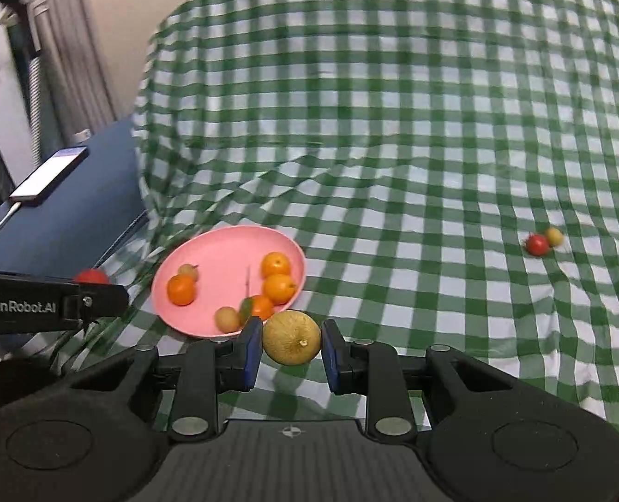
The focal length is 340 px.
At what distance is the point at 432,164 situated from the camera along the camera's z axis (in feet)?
1.889

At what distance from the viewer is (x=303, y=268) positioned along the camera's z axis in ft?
1.386

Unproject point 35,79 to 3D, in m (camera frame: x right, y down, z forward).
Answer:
(-0.689, -0.436, 0.587)

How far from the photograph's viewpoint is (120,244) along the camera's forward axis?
1.649 feet

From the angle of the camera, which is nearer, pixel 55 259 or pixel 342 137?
pixel 55 259

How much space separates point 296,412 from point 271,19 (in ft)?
2.333

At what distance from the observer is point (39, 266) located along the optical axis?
13.61 inches

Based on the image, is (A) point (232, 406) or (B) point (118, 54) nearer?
(A) point (232, 406)

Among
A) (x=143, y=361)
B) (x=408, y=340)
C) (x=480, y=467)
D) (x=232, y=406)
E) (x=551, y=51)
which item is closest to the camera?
(x=480, y=467)

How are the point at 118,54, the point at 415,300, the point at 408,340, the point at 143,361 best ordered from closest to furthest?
the point at 143,361
the point at 408,340
the point at 415,300
the point at 118,54

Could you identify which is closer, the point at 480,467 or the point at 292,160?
the point at 480,467

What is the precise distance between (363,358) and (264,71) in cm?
68.9

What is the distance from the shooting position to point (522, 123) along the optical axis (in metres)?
0.534

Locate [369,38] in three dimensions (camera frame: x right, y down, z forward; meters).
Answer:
(0.125, -0.421, 0.588)

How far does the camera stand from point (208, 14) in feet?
2.045

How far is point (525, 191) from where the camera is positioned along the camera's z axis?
20.04 inches

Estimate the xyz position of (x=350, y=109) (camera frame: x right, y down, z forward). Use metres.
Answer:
(0.084, -0.282, 0.646)

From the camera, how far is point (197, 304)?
1.366ft

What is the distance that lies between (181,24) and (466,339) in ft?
2.691

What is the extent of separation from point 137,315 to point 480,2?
0.827 meters

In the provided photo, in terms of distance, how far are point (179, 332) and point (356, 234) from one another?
280 mm

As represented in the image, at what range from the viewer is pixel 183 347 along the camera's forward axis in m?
0.371

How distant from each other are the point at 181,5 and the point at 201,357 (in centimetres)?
85.8
